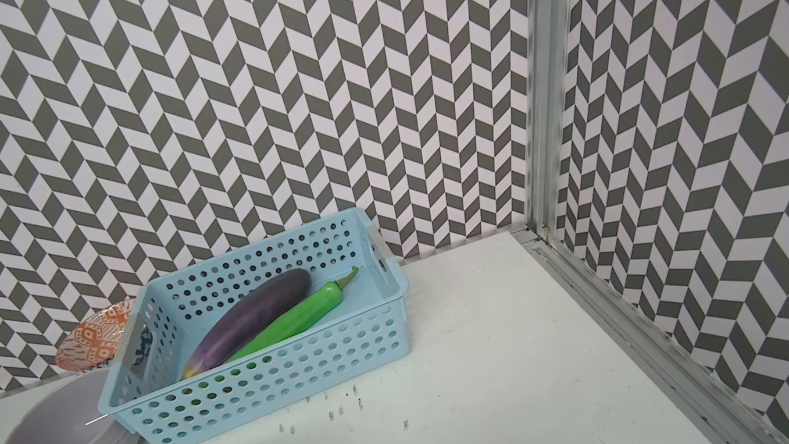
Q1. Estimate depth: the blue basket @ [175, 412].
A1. The blue basket @ [175, 412] sits about 35.9 cm away.

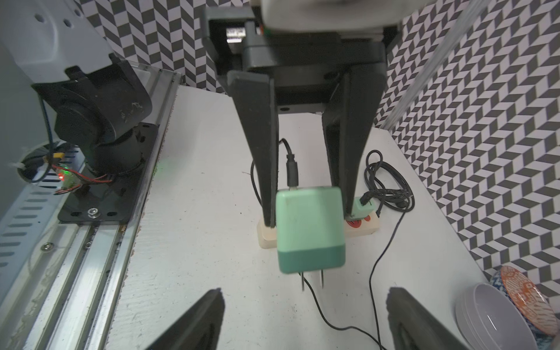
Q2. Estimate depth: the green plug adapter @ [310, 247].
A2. The green plug adapter @ [310, 247] sits about 10.4 cm away.

